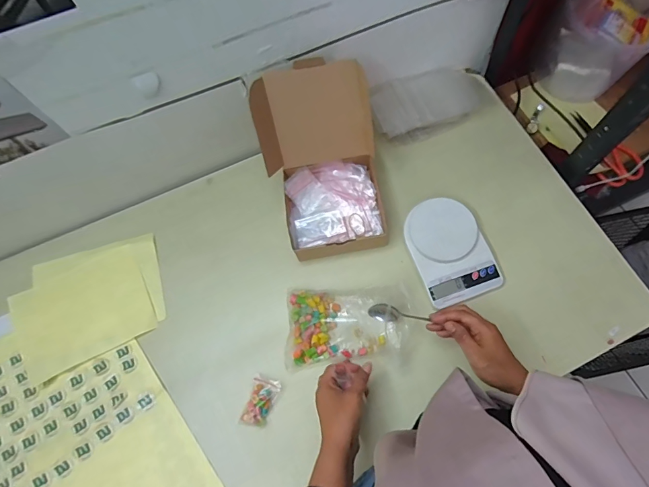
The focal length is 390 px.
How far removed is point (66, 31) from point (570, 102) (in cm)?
92.2

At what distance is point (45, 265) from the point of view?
2.416 ft

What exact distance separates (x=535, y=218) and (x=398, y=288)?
0.323m

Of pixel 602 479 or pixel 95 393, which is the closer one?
pixel 602 479

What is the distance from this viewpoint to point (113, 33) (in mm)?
482

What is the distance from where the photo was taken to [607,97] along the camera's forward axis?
0.835 metres

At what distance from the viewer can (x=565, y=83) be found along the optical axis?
2.629 ft

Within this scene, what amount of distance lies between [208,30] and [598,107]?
0.856 metres

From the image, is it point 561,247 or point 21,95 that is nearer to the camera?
point 21,95

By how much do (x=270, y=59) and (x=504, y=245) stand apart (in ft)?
1.777

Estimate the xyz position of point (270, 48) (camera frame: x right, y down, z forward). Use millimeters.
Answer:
(-79, -291, 589)

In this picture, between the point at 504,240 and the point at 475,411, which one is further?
the point at 504,240

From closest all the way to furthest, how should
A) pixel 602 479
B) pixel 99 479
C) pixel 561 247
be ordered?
pixel 602 479 < pixel 99 479 < pixel 561 247

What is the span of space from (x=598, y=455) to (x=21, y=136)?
2.344 feet

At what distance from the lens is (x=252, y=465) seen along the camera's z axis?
0.593 metres

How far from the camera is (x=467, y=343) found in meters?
0.525

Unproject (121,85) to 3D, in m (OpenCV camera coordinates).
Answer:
(-0.268, -0.212, 0.546)

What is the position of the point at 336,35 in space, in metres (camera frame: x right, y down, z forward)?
(0.021, -0.325, 0.608)

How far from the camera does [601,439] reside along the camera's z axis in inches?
9.07

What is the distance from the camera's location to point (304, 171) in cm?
69.3

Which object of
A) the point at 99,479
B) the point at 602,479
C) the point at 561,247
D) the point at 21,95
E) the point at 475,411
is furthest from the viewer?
the point at 561,247

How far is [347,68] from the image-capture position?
23.52 inches

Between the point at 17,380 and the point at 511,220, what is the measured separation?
896 millimetres
